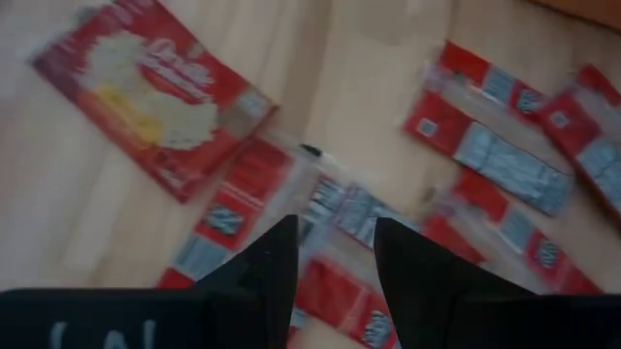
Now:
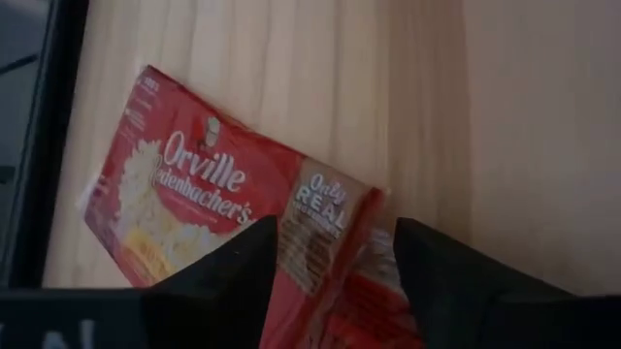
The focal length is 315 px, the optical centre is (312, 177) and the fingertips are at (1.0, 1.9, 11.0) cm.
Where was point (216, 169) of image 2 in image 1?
[195, 71]
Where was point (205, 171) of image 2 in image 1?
[185, 69]
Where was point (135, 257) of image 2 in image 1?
[101, 102]
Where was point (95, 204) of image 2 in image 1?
[54, 56]
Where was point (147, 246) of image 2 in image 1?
[119, 98]
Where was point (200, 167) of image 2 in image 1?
[182, 66]
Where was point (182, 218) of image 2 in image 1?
[161, 89]
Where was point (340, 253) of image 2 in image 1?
[256, 127]
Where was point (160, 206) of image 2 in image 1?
[139, 77]
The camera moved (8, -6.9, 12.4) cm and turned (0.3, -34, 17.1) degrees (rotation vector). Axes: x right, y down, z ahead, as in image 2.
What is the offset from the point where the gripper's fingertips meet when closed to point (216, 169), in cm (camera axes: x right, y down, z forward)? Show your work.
In image 1: (195, 71)
Lens distortion: small
Without the rotation = (195, 71) rotated by (-0.3, 34, -17.1) degrees = (361, 89)
Parallax in x = 361 - 216 = 145 px
Pixels from centre = 361 - 312 = 49 px
Depth = (focal length × move right - pixels from centre × move ahead) / parallax = (315 × 8 - 49 × 12.4) / 145 = (2520 - 607.6) / 145 = 1912.4 / 145 = 13.2 cm
Right of the camera = (x - centre x) × depth / focal length = (216 - 312) × 13.2 / 315 = -4.0 cm
Down from the camera = (y - centre y) × depth / focal length = (169 - 177) × 13.2 / 315 = -0.3 cm
Offset = (right, down, depth) - fingertips = (-4.0, -0.3, 13.2) - (1.0, 1.9, 11.0) = (-5.0, -2.2, 2.2) cm
Between the fingers? no
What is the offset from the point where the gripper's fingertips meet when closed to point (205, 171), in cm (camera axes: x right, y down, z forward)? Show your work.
In image 1: (185, 69)
Lens distortion: small
Without the rotation = (185, 69) rotated by (-0.3, 34, -17.1) degrees = (353, 91)
Parallax in x = 353 - 205 = 148 px
Pixels from centre = 353 - 312 = 41 px
Depth = (focal length × move right - pixels from centre × move ahead) / parallax = (315 × 8 - 41 × 12.4) / 148 = (2520 - 508.4) / 148 = 2011.6 / 148 = 13.6 cm
Right of the camera = (x - centre x) × depth / focal length = (205 - 312) × 13.6 / 315 = -4.6 cm
Down from the camera = (y - centre y) × depth / focal length = (171 - 177) × 13.6 / 315 = -0.3 cm
Offset = (right, down, depth) - fingertips = (-4.6, -0.3, 13.6) - (1.0, 1.9, 11.0) = (-5.6, -2.2, 2.6) cm
Between the fingers? no
